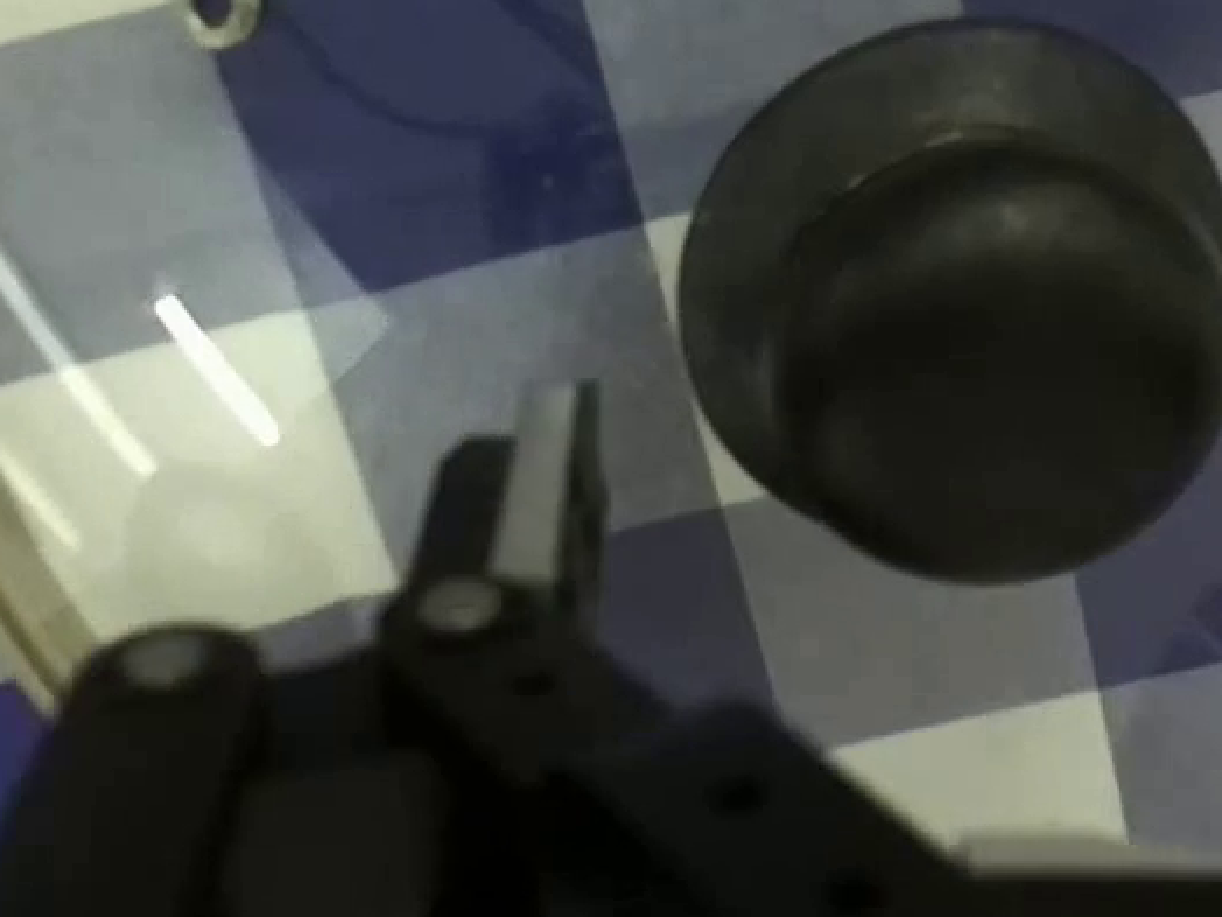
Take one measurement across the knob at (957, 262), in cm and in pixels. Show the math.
True size: about 5.7 cm
Opposite edges: (957, 19), (957, 582)
Apparent size = 582 - 19 = 563 px
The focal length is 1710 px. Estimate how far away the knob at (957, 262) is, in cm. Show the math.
Depth = focal length * true size / apparent size = 1710 * 5.7 / 563 = 17.3 cm
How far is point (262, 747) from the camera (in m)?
0.107
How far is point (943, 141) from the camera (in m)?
0.164
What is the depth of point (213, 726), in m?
0.105
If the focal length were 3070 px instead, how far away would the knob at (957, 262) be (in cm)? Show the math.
Depth = focal length * true size / apparent size = 3070 * 5.7 / 563 = 31.1 cm
